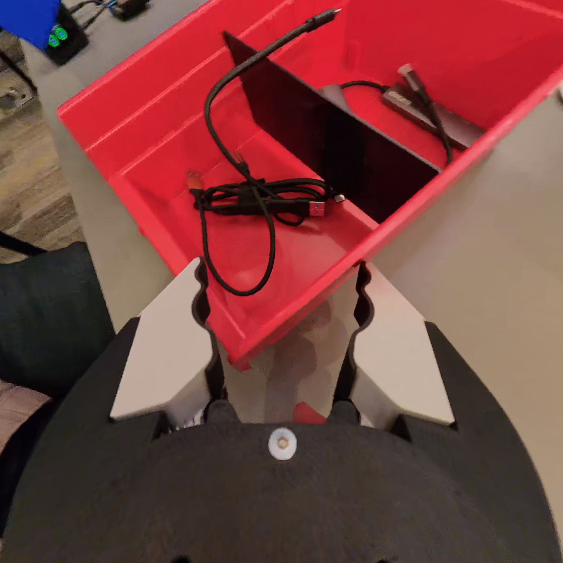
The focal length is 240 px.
Q1. Does the red bin at 122,127 fall at a range of less than 30 cm from the camera?
A1. yes

Q2. What is the depth value of the grey hub at 426,112?
A2. 21.8 cm

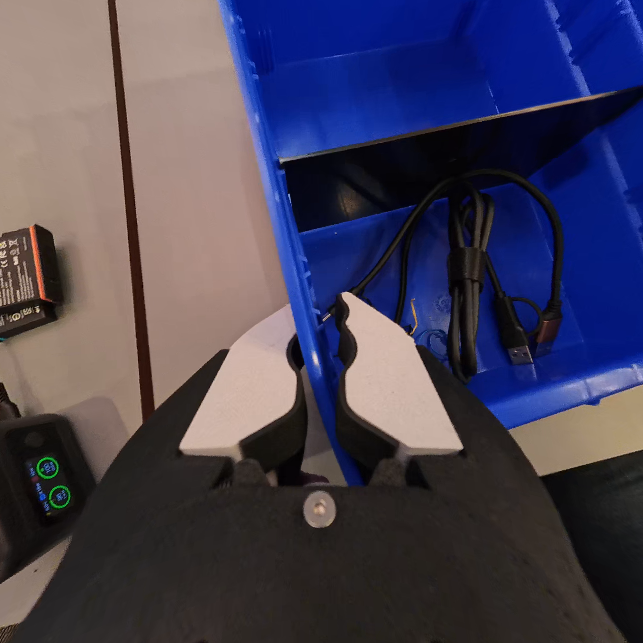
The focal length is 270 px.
Q3. Does the spot at 78,263 fall at a range of less than 10 cm from the camera?
A3. no

Q4. What is the depth value of the black battery at 28,278?
A4. 18.2 cm

